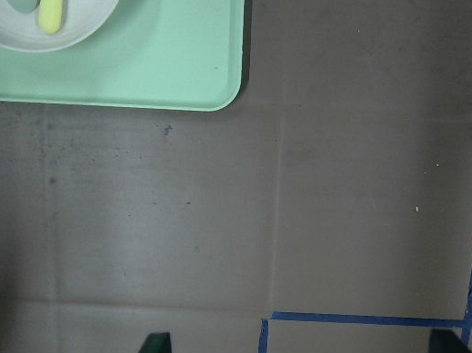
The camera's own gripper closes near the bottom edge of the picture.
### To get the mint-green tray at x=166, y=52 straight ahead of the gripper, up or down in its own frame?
up

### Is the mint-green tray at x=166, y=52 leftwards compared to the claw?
yes

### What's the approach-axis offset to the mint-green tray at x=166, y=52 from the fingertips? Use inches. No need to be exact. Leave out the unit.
11

